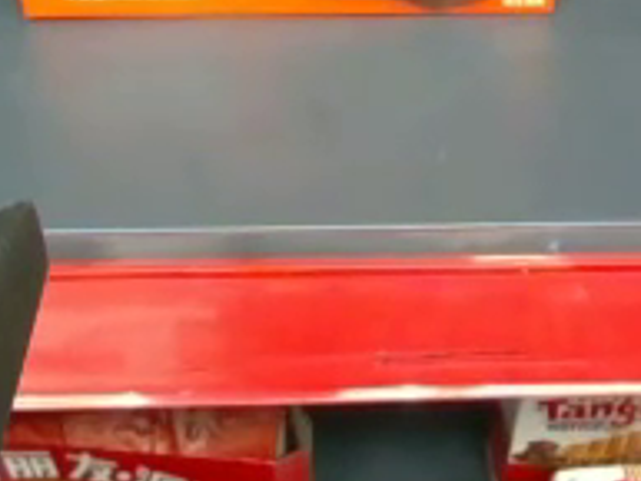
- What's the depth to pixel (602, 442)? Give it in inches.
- Roughly 24.5 in from the viewpoint.
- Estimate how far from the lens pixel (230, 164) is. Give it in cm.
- Depth: 29.7 cm.
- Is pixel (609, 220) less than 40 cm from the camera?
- yes
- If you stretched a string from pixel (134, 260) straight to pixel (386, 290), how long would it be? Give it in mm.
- About 65 mm apart.
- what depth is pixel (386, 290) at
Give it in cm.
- Depth: 28.1 cm.
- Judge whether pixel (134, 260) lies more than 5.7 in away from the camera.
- yes
